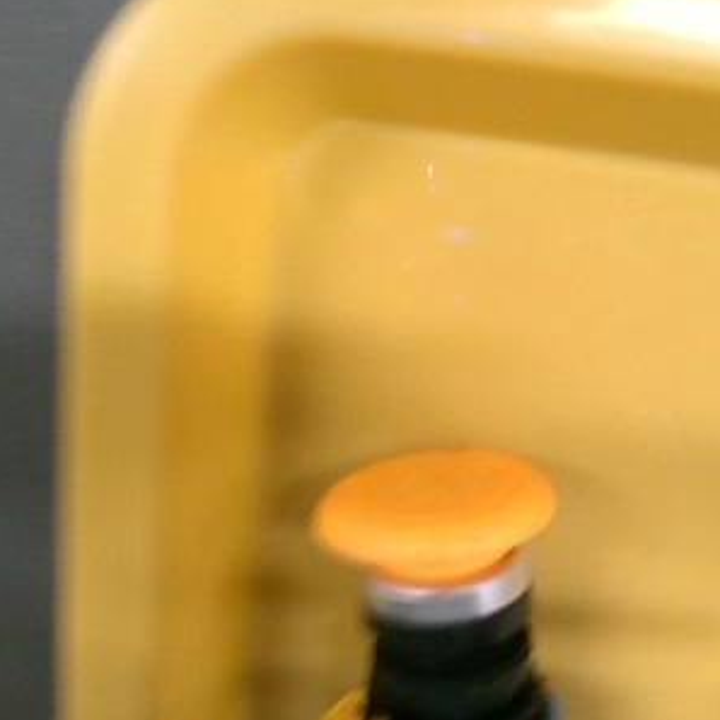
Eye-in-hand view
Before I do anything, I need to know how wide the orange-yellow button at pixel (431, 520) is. approximately 3.7 cm
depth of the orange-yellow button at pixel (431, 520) approximately 14.4 cm
